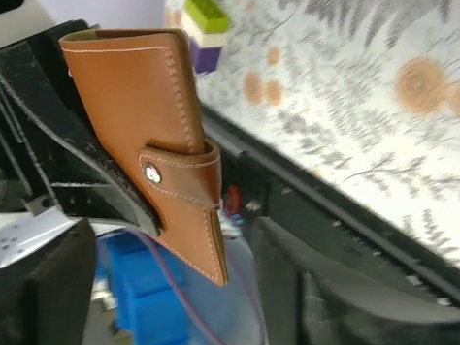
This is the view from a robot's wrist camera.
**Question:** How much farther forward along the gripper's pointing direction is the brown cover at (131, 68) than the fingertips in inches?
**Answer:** The brown cover is 1.7 inches ahead.

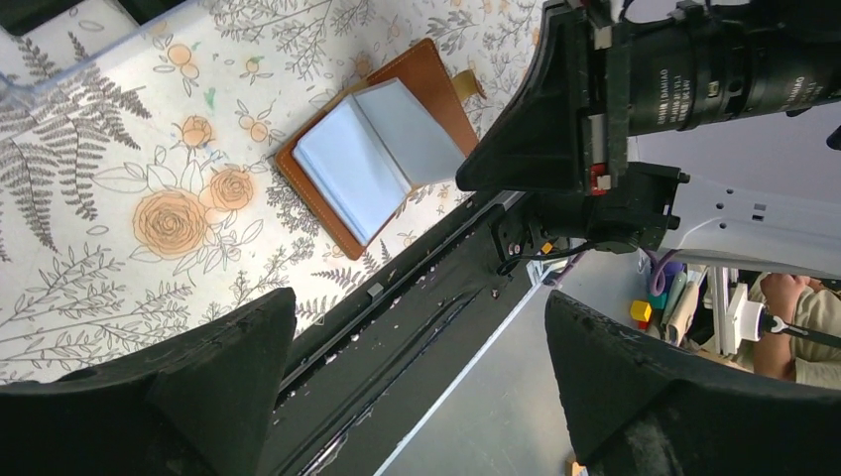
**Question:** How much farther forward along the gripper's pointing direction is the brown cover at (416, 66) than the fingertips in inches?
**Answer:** The brown cover is 9.0 inches ahead.

